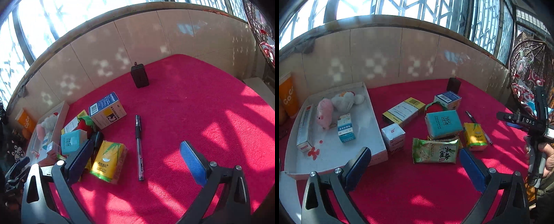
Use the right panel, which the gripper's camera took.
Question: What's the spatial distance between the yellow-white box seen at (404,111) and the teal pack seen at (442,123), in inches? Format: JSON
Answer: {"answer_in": 4.3}

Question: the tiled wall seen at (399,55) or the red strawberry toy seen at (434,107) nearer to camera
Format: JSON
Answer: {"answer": "red strawberry toy"}

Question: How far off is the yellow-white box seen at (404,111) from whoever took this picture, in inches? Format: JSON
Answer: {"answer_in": 10.7}

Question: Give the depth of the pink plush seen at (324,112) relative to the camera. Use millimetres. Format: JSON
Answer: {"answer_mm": 185}

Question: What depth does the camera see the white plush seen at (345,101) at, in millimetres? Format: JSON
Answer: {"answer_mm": 229}

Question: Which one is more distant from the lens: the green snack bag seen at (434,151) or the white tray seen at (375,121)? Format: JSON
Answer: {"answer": "white tray"}

